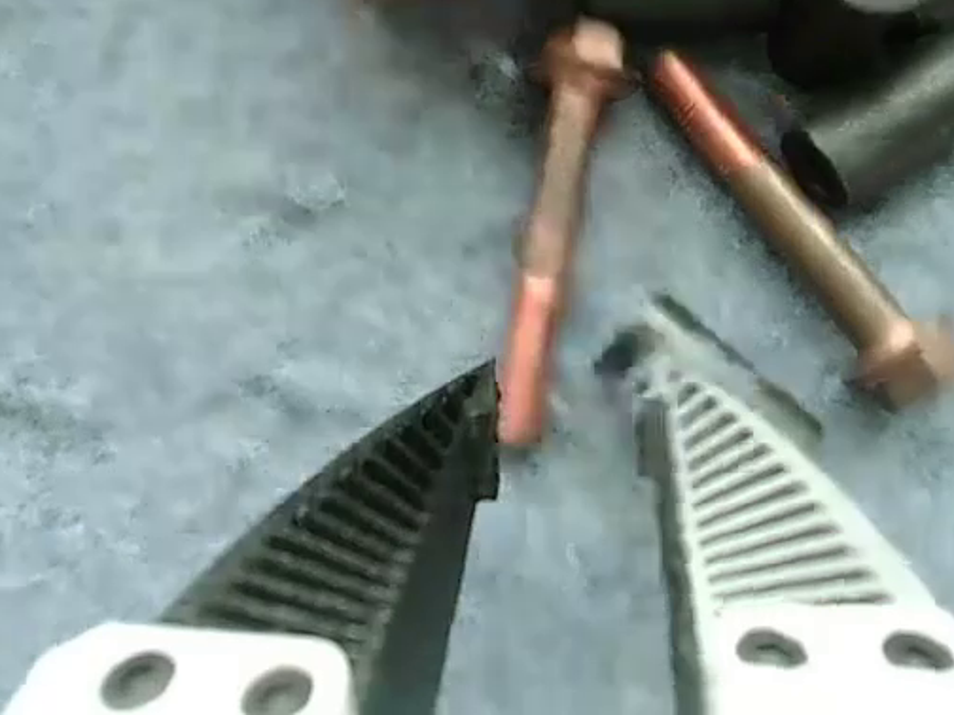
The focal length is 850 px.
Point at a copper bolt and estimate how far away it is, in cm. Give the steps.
Location: (909, 356)
Endpoints: (687, 137), (937, 387)
Apparent size = sqrt((937 - 687)^2 + (387 - 137)^2) = 354 px
Physical size ≈ 5.3 cm
Distance from the camera = focal length * physical size / apparent size = 850 * 5.3 / 354 = 12.7 cm
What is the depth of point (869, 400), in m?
0.131
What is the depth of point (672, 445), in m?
0.107
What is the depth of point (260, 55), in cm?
14.4
